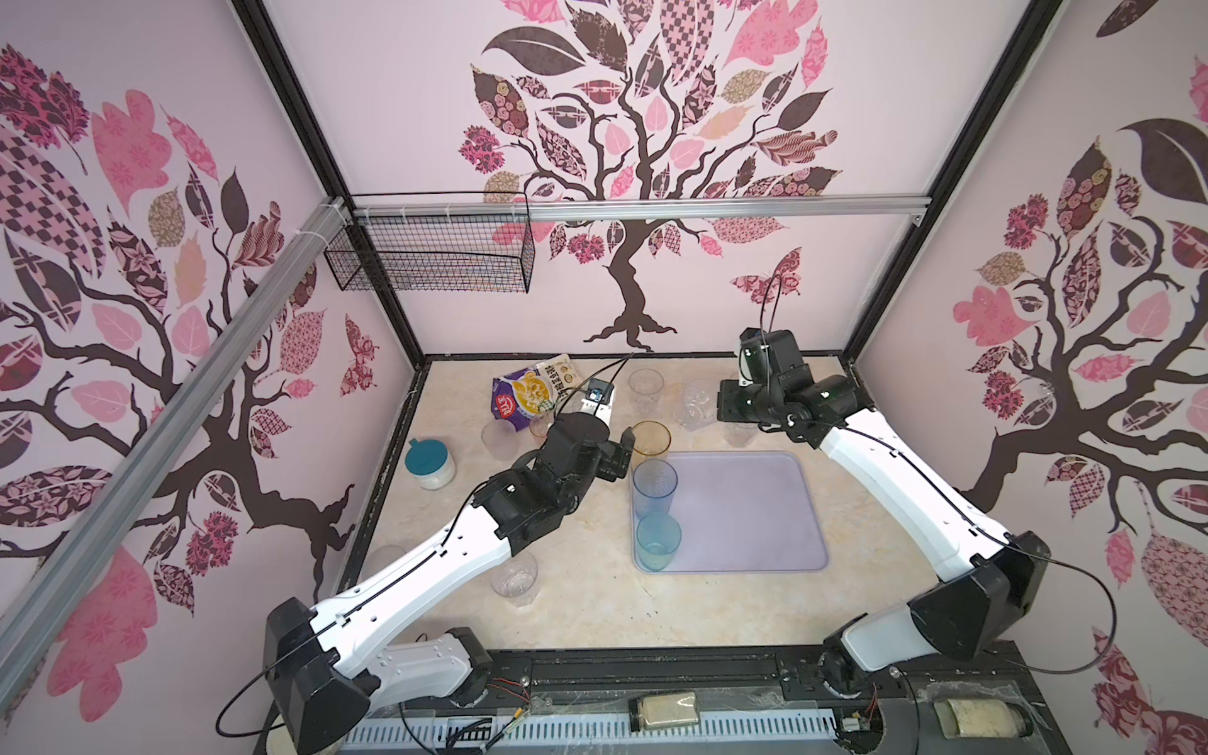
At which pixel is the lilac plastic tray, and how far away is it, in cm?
(749, 514), 92.5 cm
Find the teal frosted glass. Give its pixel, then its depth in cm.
(659, 536), 88.8 cm
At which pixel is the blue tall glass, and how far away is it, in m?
(655, 479), 0.901 m
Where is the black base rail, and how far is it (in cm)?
(515, 679), 76.1 cm
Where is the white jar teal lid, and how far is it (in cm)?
(426, 459), 95.1 cm
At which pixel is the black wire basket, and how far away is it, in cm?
(485, 251), 81.2 cm
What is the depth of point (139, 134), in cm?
54.0
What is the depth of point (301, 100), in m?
0.77
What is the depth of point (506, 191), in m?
0.93
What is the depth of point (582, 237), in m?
1.02
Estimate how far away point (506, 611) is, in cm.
83.5
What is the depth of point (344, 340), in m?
0.96
